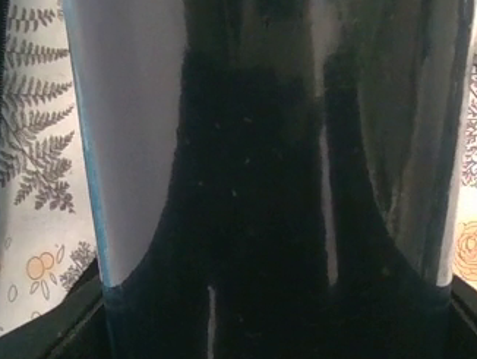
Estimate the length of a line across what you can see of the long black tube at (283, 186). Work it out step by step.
True size ≈ 5.6 cm
Edge pixels: (91, 186), (454, 186)
Size in pixels = 454 - 91 = 363 px
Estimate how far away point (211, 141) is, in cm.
8.2
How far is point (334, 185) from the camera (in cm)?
8.4
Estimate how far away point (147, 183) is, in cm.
8.9
